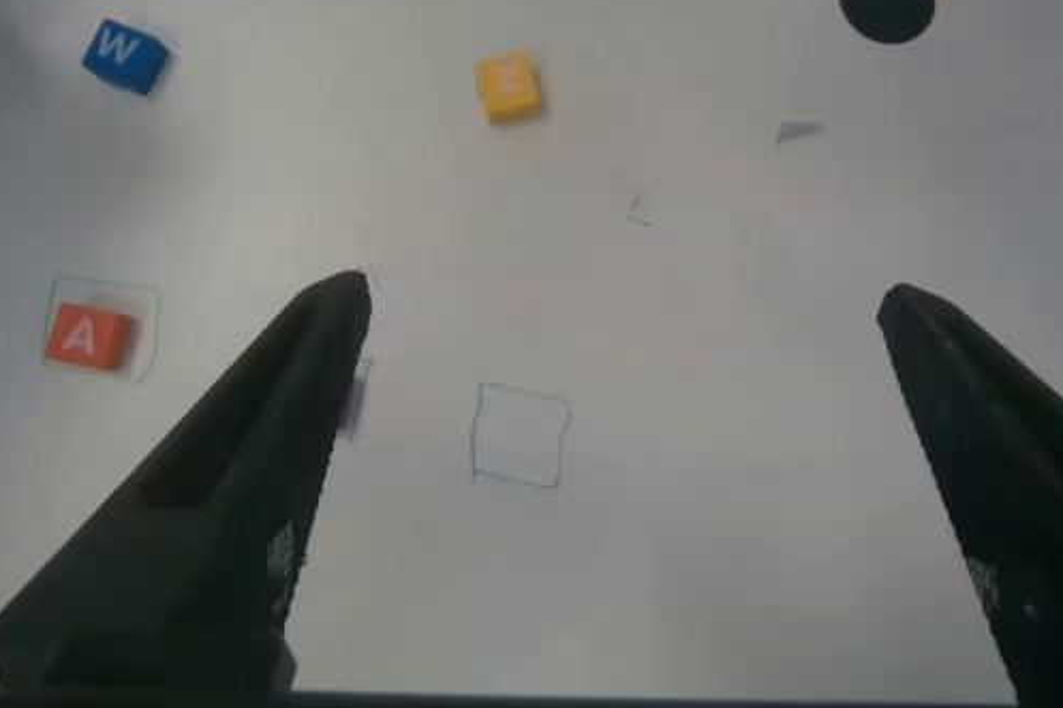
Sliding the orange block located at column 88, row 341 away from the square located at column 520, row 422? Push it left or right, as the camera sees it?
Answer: left
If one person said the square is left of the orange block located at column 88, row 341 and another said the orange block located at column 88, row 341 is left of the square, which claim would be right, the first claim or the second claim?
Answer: the second claim
